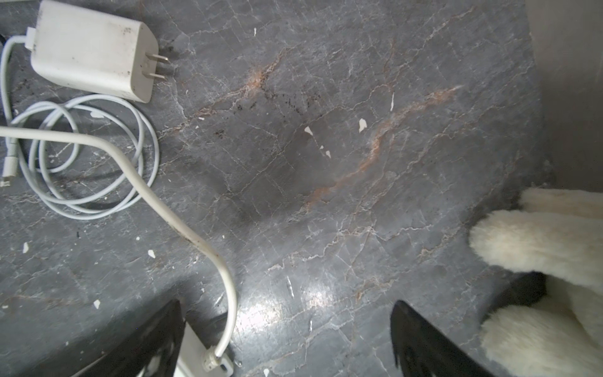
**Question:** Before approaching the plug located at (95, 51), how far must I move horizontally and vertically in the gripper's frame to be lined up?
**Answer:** 0.120 m left; 0.100 m up

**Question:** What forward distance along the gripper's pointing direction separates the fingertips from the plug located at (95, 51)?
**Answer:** 0.096 m

